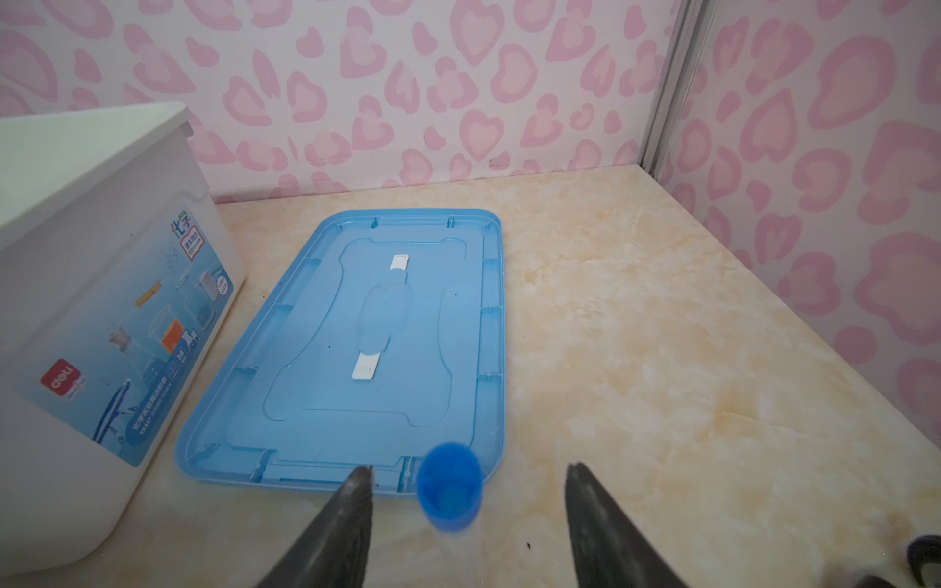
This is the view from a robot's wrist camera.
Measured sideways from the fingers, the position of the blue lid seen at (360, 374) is 89 mm to the left.
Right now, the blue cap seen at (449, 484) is 18 mm from the gripper tips.
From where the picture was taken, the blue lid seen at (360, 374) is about 285 mm away.
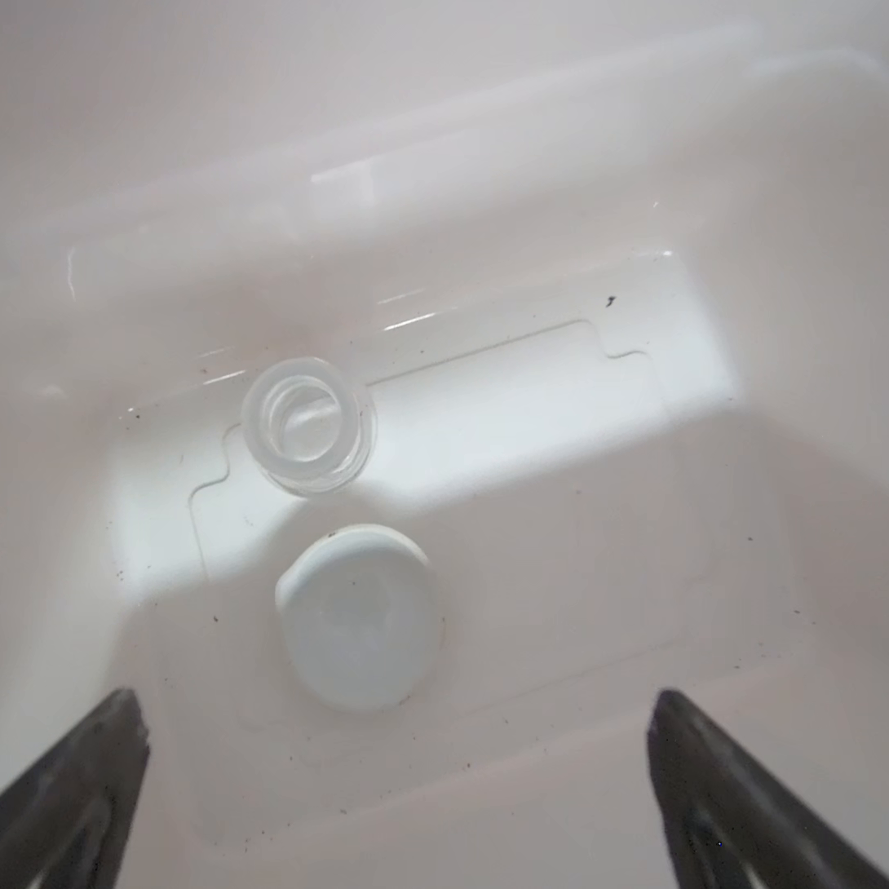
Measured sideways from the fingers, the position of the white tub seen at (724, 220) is 142 mm to the right.
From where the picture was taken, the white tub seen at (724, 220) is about 228 mm away.
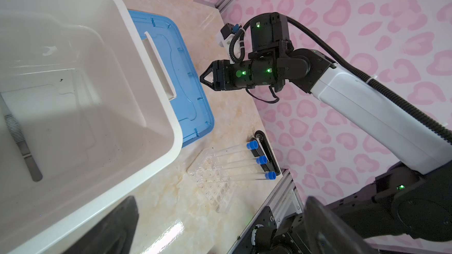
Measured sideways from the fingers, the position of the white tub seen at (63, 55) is 232 mm to the left.
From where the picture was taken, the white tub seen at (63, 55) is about 262 mm away.
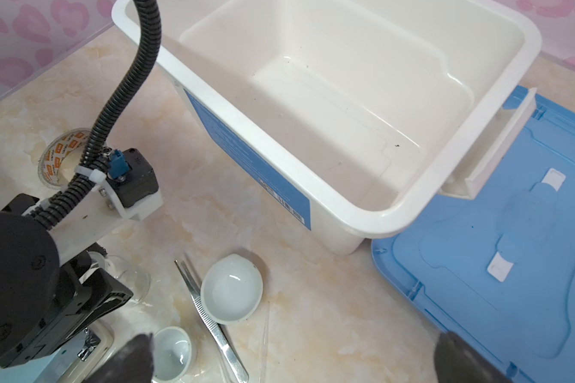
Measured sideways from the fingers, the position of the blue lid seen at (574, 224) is 328 mm to the right.
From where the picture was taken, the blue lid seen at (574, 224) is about 332 mm away.
